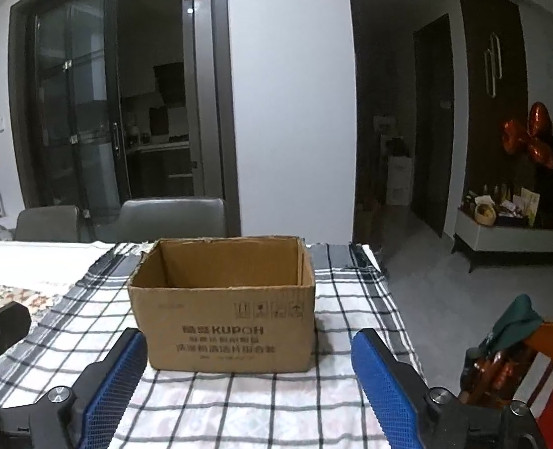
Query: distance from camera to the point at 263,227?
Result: about 1.66 m
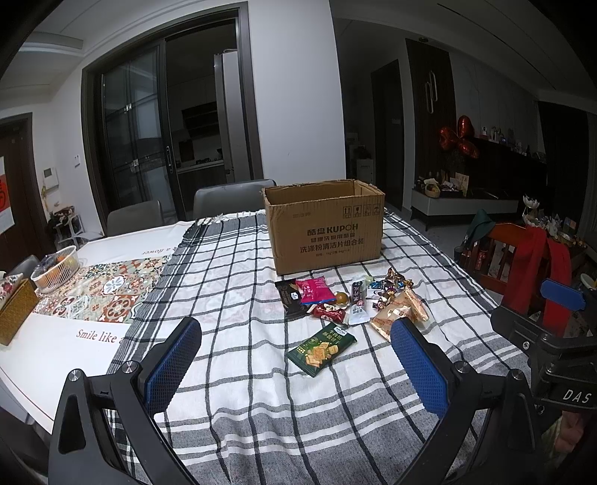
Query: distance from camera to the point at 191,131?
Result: about 3.25 m
